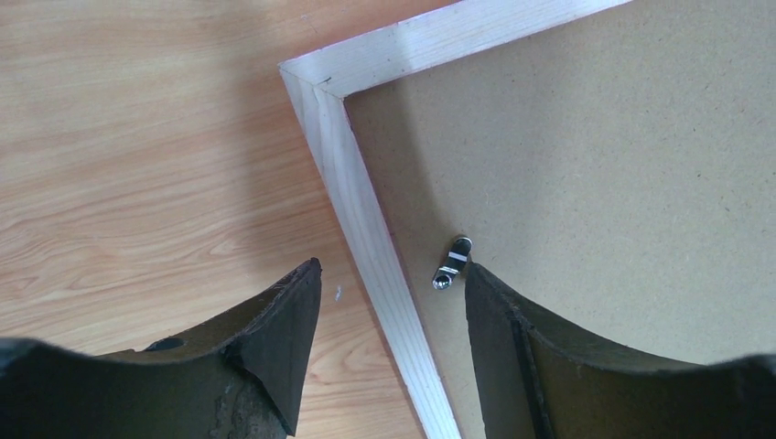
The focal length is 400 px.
[INFO] tool tip to the brown backing board at (575, 146) (m): 0.081
